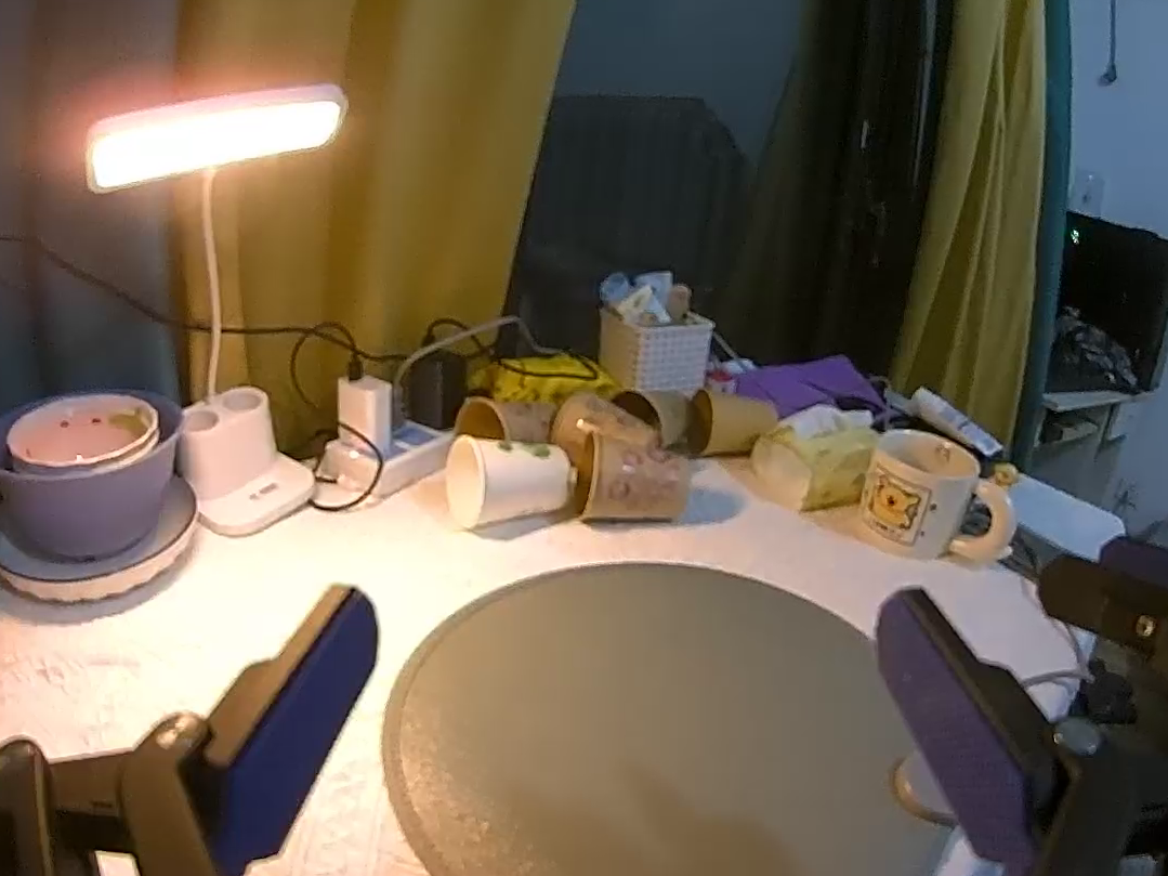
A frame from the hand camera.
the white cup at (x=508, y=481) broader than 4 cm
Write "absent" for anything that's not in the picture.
Yes.

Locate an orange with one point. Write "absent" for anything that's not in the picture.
absent

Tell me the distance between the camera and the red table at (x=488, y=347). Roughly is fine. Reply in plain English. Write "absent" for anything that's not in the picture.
absent

